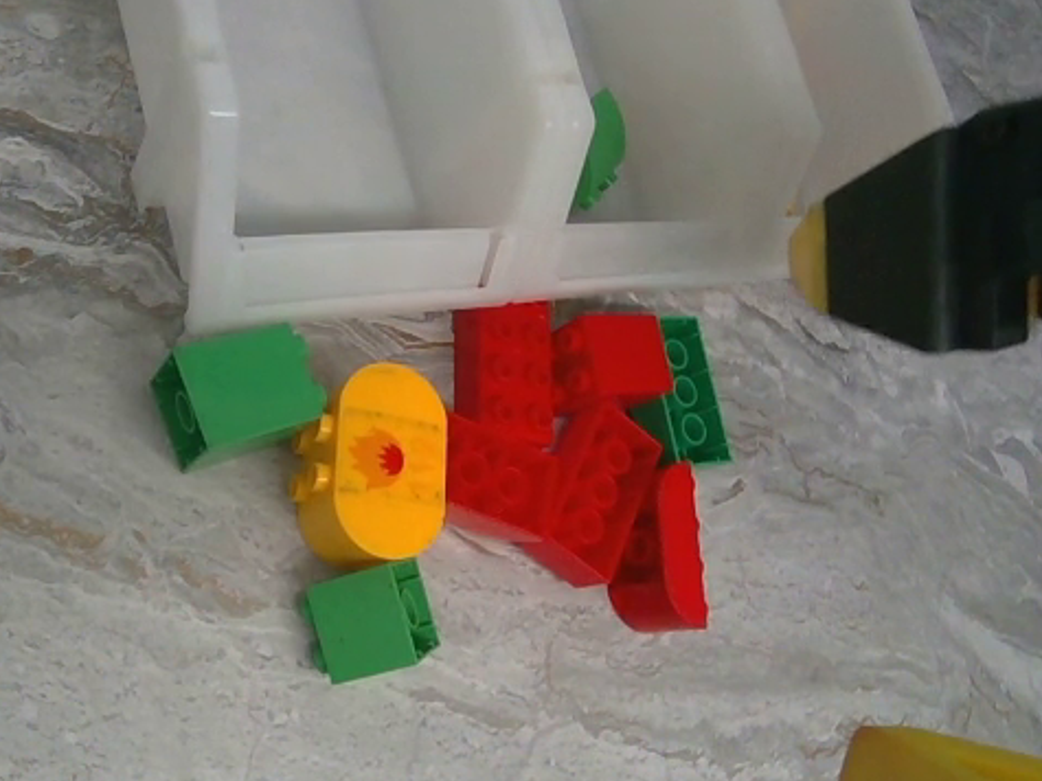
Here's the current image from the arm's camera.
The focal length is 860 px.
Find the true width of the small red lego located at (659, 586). approx. 27 millimeters
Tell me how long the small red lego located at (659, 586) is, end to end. approx. 52 millimeters
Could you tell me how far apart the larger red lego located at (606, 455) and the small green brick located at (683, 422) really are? approx. 40 millimeters
